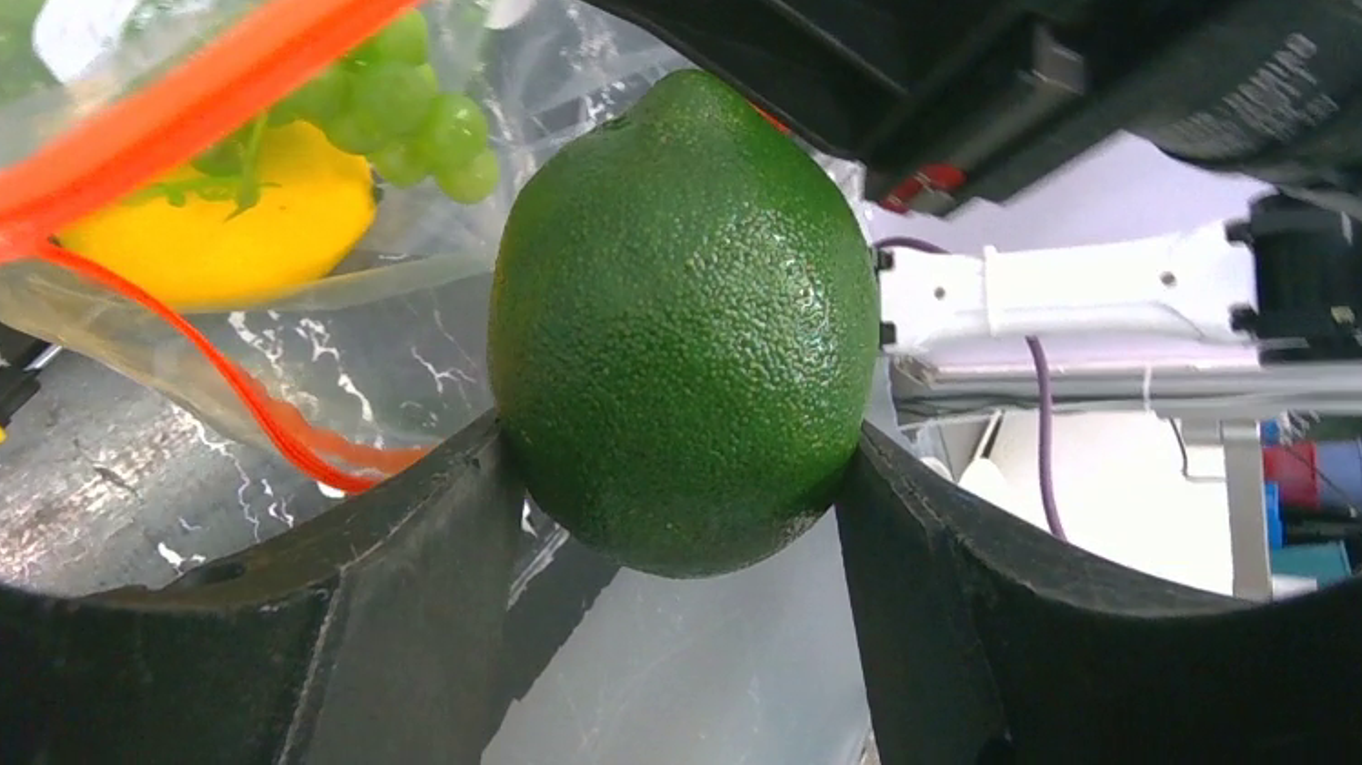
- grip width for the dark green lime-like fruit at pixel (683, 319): 6.4 centimeters
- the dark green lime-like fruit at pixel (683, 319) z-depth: 10.7 centimeters
